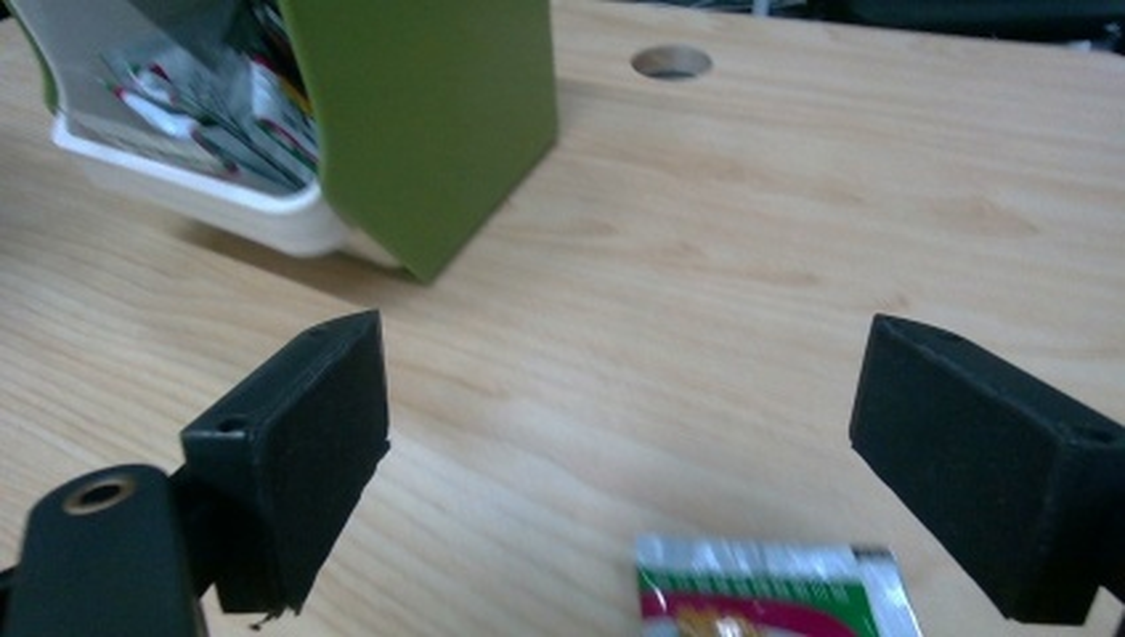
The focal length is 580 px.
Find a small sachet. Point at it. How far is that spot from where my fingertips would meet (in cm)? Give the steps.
Where the fingertips would meet: at (607, 351), depth ≈ 11.2 cm
Small sachet: at (770, 595), depth ≈ 14.4 cm
Ahead = object depth - fingertip depth = 14.4 - 11.2 = 3.2 cm
Right of the fingertips ≈ 4.4 cm
Down from the fingertips ≈ 6.3 cm
Total distance = √(ahead² + right² + down²) = √(3.2² + 4.4² + 6.3²) = 8.3 cm
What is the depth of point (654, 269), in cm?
23.5
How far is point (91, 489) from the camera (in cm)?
5.8
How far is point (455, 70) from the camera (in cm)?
20.8
